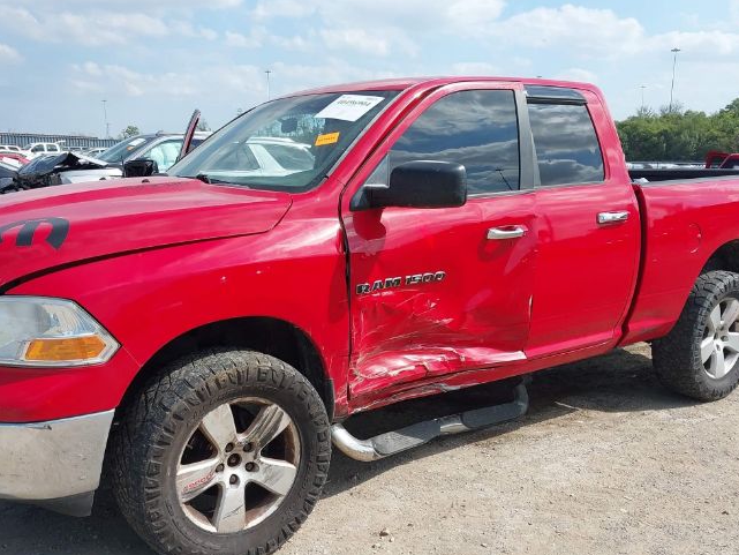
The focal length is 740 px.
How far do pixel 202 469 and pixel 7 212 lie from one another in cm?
122

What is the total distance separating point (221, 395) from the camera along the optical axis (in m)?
2.64

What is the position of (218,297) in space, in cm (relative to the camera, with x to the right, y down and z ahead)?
(-54, 7, 262)

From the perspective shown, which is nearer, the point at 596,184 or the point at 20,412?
the point at 20,412

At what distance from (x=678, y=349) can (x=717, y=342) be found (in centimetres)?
35

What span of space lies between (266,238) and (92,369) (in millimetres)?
800

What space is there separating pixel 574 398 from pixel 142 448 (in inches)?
126

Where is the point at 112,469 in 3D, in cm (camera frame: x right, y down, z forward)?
(-94, 70, 263)

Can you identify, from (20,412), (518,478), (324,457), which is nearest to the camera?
(20,412)

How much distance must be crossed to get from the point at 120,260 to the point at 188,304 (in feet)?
0.90

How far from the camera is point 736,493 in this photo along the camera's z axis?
355 centimetres

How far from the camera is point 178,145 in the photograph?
38.0 ft

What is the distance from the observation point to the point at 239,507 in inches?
110

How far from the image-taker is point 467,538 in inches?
121

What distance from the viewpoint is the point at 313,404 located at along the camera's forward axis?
9.48ft

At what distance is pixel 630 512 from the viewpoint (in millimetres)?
3335

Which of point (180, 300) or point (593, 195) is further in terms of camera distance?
point (593, 195)

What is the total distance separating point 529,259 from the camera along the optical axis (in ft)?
11.9

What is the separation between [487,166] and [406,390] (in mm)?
1170

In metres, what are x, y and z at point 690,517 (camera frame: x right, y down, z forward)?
(1.43, 1.07, 3.31)

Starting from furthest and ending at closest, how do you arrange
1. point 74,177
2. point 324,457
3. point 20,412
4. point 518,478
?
point 74,177
point 518,478
point 324,457
point 20,412

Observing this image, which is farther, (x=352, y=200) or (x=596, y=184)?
(x=596, y=184)

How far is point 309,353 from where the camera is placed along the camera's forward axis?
119 inches
